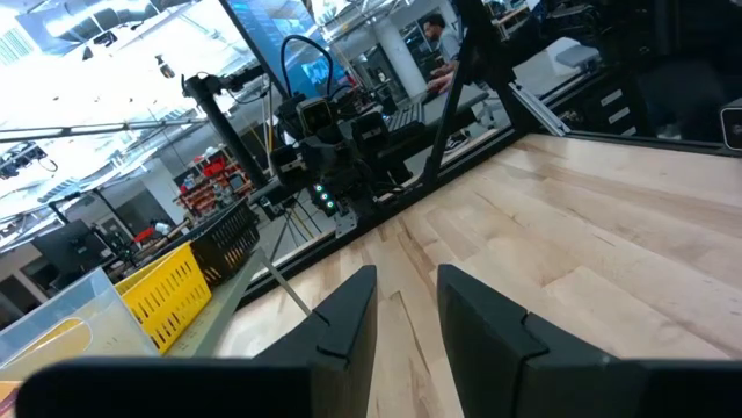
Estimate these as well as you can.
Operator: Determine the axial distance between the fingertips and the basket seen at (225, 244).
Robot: Along the tool axis, the basket seen at (225, 244) sits beyond the tool tip by 26.8 centimeters.
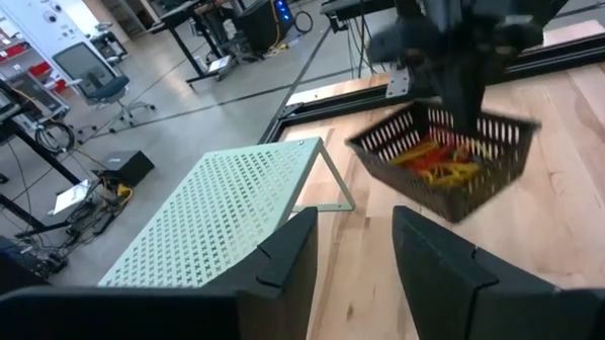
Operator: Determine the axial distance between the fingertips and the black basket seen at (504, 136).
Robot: Along the tool axis, the black basket seen at (504, 136) sits beyond the tool tip by 19.2 centimeters.
